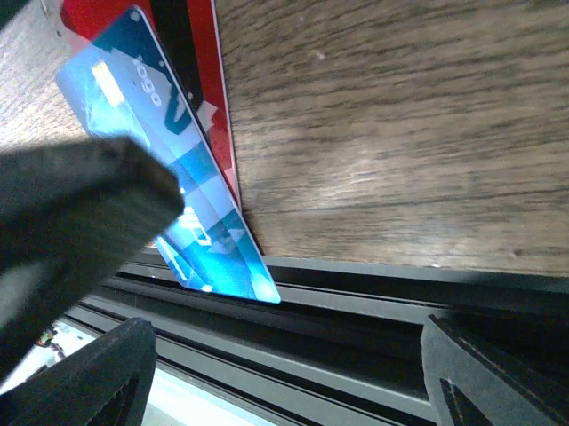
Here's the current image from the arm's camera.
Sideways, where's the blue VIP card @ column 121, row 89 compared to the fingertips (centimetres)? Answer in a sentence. That's 4.6cm left.
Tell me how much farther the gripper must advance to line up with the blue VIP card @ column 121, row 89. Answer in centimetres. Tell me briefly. Approximately 2.7cm.
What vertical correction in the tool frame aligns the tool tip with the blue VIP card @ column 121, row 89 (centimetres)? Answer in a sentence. Jog 6.2cm up.
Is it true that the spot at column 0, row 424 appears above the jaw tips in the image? No.
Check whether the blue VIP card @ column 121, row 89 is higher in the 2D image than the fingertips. Yes.
